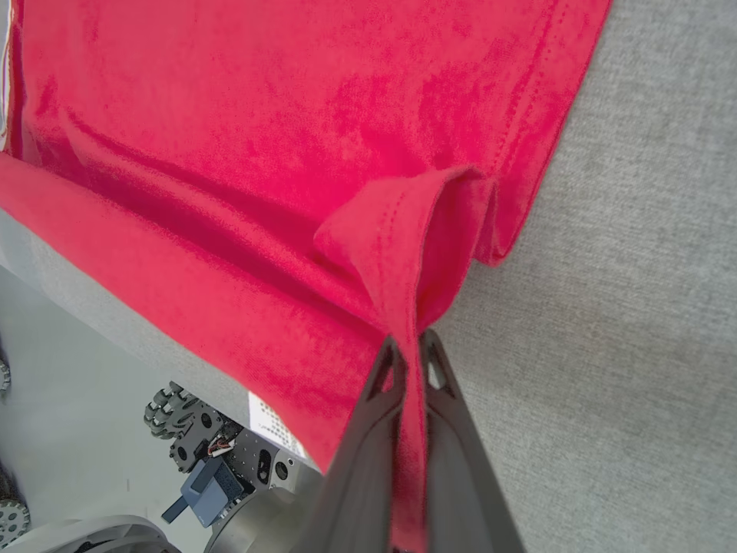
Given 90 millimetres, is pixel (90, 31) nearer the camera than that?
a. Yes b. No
b. No
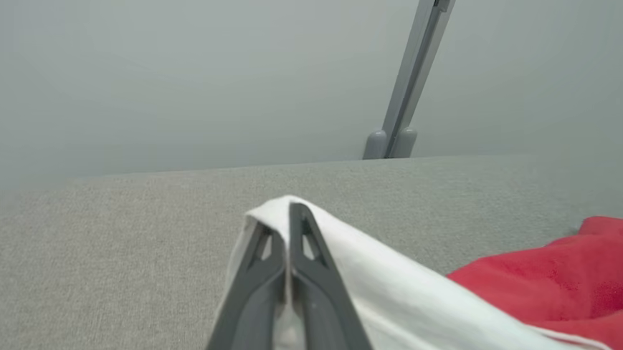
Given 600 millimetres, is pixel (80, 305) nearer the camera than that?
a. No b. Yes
b. Yes
